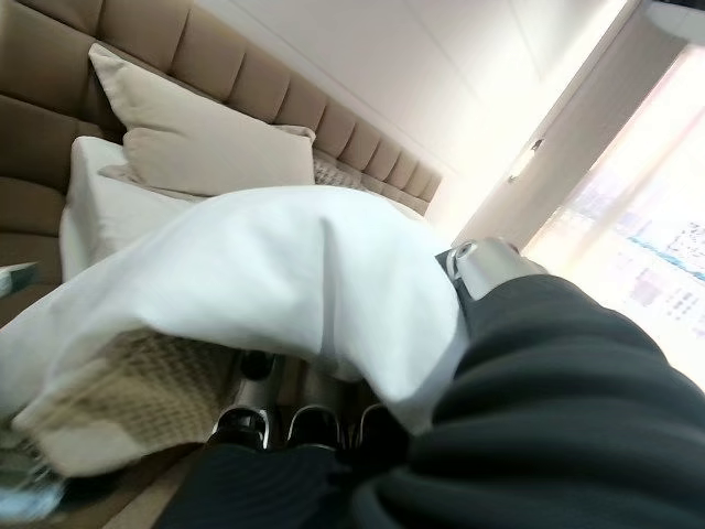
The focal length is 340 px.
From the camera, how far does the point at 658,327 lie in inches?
97.68

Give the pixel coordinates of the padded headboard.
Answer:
[221,66]

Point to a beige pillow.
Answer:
(199, 154)

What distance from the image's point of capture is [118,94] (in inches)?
35.04
